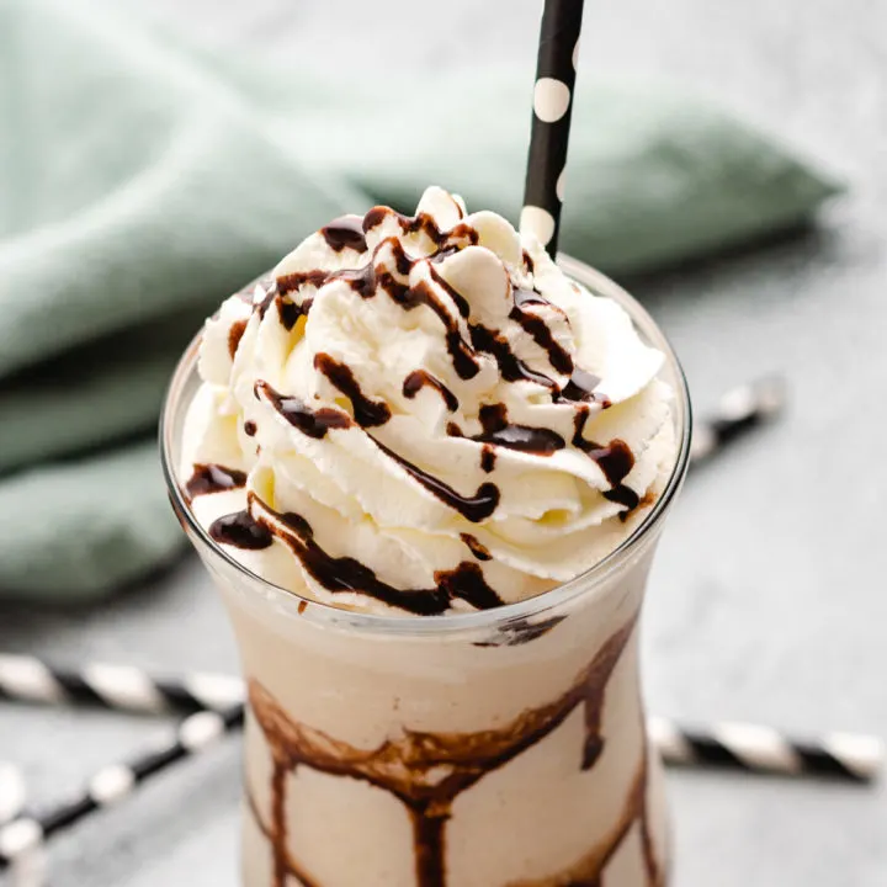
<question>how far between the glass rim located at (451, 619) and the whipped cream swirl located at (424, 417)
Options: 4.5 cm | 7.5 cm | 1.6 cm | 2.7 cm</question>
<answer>2.7 cm</answer>
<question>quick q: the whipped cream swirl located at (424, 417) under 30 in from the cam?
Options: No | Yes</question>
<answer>Yes</answer>
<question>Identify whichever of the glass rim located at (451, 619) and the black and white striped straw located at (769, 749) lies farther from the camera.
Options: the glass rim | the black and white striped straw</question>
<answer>the black and white striped straw</answer>
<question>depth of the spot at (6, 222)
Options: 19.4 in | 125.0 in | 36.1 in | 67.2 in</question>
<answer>19.4 in</answer>
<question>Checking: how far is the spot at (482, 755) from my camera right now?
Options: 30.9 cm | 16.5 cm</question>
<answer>30.9 cm</answer>
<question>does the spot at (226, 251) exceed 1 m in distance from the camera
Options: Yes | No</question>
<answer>No</answer>
